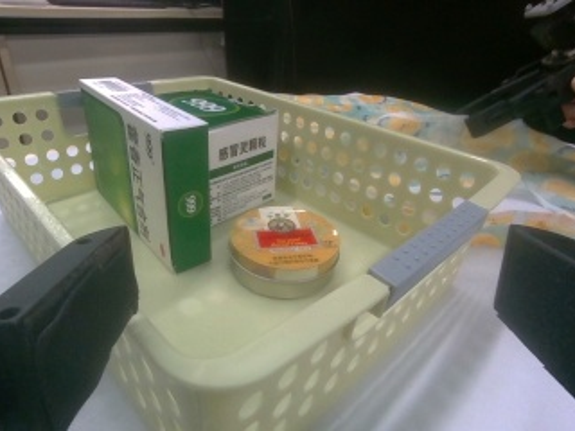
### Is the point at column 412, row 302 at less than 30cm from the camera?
yes

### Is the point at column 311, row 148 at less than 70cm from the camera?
yes

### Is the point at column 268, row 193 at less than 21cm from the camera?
no

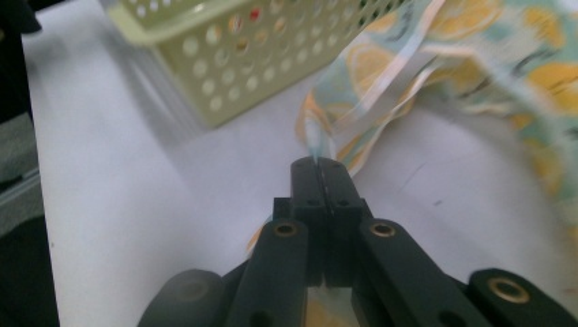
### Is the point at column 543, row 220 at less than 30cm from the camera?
yes

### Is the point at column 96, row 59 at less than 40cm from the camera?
yes

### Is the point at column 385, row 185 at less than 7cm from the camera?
no

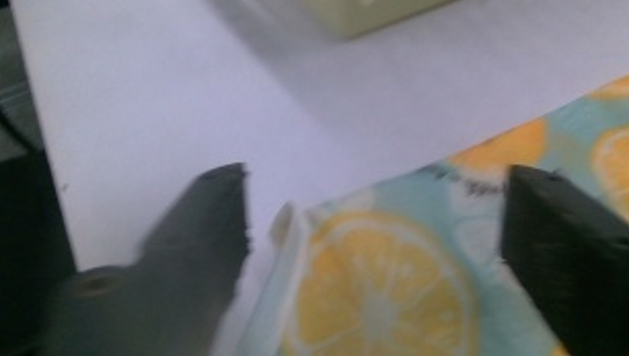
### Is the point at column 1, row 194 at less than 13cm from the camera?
no

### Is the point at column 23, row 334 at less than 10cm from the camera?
no

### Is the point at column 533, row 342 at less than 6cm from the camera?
no

